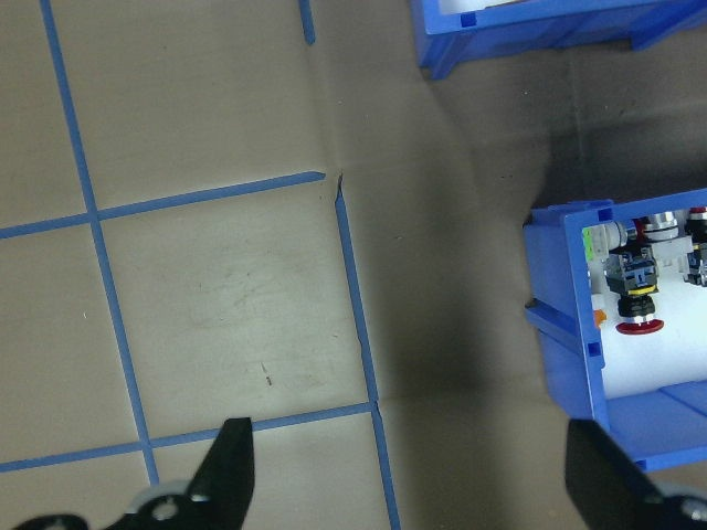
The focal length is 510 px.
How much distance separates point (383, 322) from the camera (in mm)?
507

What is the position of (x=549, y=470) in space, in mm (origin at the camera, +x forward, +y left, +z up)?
(522, -195, -210)

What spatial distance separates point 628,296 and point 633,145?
0.146 metres

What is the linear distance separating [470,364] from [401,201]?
0.579 ft

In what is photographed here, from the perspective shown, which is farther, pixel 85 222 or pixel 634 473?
pixel 85 222

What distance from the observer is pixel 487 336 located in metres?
0.507

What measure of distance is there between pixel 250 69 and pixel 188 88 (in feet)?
0.203

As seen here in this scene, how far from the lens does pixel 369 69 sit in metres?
0.481

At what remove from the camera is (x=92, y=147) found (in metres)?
0.492

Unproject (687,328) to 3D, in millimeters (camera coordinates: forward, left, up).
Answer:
(496, -320, -61)

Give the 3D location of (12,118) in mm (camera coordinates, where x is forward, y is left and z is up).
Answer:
(490, 333, 141)

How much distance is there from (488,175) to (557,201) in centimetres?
7.1

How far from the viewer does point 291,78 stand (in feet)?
1.584

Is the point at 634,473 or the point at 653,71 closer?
the point at 634,473

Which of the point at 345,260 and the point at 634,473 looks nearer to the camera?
the point at 634,473

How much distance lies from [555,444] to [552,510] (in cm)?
7.2

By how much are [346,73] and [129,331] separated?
1.086 feet

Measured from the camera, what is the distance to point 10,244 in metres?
0.504

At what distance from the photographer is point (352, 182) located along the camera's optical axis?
49.3cm

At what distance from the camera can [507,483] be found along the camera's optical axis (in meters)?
0.524

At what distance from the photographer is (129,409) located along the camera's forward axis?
521 millimetres
